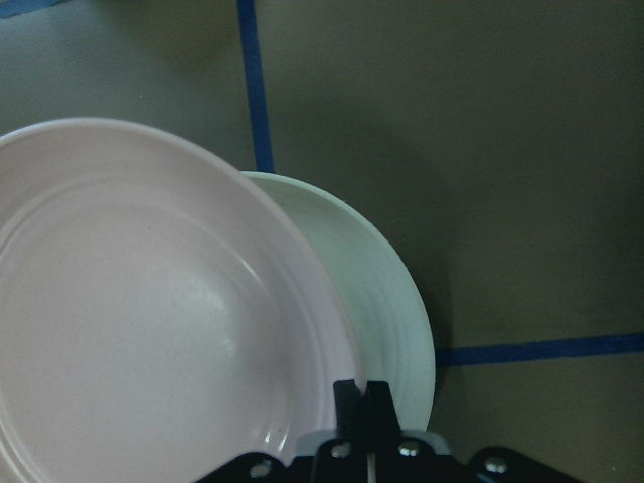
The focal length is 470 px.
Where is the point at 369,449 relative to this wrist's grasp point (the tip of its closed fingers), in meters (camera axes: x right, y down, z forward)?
(-0.001, -0.005, -0.042)

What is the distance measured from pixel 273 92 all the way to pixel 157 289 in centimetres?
13.8

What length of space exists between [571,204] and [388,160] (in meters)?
0.095

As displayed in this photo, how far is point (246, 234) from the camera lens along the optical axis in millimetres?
162

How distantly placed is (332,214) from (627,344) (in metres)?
0.164

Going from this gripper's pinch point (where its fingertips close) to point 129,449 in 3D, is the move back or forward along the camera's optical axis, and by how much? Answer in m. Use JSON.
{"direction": "forward", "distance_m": 0.020}

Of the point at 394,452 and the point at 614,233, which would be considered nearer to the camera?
the point at 394,452

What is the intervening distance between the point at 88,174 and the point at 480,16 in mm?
203

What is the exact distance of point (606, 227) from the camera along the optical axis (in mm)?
236

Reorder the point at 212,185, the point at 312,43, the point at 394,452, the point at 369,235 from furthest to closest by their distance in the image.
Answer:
the point at 312,43 > the point at 369,235 > the point at 212,185 > the point at 394,452

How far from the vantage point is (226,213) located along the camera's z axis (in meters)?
0.161

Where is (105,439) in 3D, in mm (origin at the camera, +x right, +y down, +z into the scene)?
(-85, 76, 180)

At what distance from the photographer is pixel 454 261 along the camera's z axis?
0.249 metres

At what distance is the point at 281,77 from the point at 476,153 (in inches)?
4.49

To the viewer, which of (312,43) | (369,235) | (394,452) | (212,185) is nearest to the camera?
(394,452)

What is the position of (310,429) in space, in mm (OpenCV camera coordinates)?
(-5, 68, 171)

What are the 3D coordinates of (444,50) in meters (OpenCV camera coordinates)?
(0.063, -0.101, 0.244)

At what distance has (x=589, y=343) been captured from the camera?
0.240 m

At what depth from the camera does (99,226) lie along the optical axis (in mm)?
171

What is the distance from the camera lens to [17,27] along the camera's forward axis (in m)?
0.287

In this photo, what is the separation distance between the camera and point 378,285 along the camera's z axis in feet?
0.797

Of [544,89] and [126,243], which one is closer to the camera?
[126,243]

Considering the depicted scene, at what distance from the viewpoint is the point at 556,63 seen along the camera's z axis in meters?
0.235

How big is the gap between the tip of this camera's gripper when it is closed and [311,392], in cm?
2.0

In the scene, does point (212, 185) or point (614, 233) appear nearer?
point (212, 185)

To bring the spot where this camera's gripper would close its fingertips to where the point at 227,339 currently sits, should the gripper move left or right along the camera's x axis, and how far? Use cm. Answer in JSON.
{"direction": "left", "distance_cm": 4.9}

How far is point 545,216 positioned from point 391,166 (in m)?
0.083
